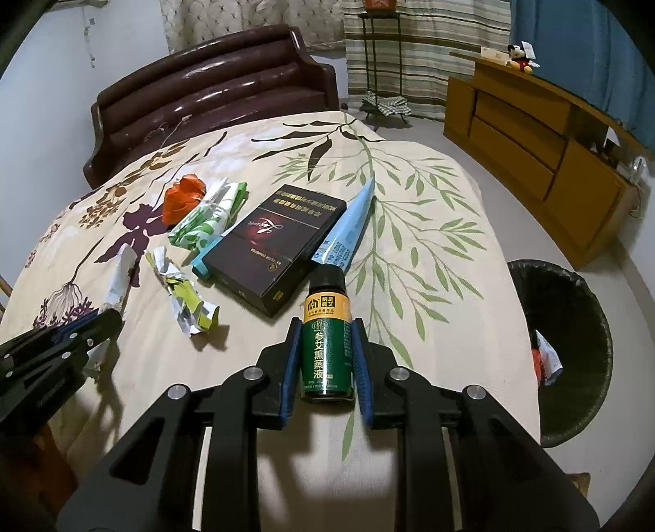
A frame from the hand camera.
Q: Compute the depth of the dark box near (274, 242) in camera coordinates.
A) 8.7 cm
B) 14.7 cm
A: B
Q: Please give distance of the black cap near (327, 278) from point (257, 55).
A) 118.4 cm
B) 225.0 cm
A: B
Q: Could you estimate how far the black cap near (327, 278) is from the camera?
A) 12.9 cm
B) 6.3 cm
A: A
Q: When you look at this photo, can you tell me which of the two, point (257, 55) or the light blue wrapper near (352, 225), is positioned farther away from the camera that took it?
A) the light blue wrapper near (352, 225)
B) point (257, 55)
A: B
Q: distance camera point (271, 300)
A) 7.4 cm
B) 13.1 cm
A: B
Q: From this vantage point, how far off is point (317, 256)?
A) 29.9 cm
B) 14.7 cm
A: B
